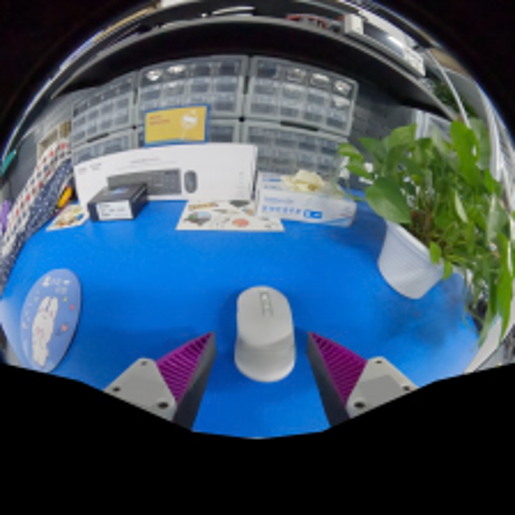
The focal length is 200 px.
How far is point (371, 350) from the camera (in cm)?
20.7
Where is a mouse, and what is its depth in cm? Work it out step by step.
Position in the image: (265, 341)
Edges: (237, 333), (293, 333)
Span in pixels = 293 - 237 = 56 px
Real span ≈ 5.5 cm
Distance = focal length * real span / span in pixels = 200 * 5.5 / 56 = 19.6 cm
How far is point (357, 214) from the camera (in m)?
0.508
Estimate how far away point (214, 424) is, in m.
0.134
